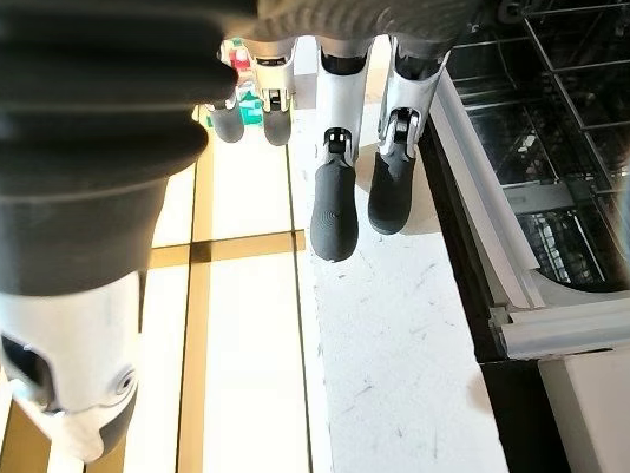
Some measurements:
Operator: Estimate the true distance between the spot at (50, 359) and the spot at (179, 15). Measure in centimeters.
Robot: 5.8 cm.
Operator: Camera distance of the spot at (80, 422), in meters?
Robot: 0.072 m.
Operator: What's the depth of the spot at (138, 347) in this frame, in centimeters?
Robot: 7.4 cm.
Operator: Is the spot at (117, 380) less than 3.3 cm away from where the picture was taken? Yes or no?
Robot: No.
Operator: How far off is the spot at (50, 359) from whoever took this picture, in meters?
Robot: 0.062 m.
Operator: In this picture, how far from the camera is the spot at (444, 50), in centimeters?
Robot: 10.5 cm.
